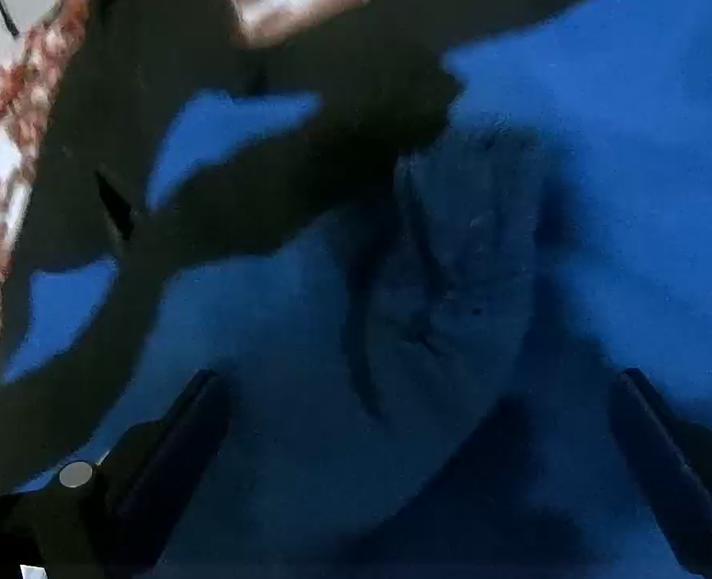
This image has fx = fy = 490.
estimated depth of the spot at (593, 156):
0.139 meters
more remote of the spot at (102, 231) and the spot at (435, 573):
The spot at (102, 231)
the spot at (670, 314) range from camera:
0.117 meters
camera-to-spot at (325, 123) distance:
0.189 meters
